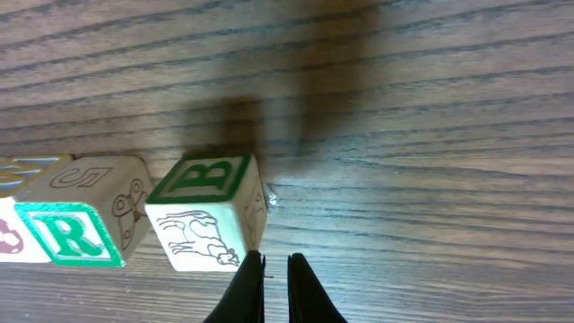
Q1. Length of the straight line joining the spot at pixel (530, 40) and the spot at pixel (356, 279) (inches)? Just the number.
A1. 4.4

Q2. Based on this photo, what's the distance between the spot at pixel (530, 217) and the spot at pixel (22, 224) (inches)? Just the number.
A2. 7.3

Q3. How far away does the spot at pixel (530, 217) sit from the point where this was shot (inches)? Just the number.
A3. 4.4

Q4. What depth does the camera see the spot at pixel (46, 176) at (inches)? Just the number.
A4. 4.2

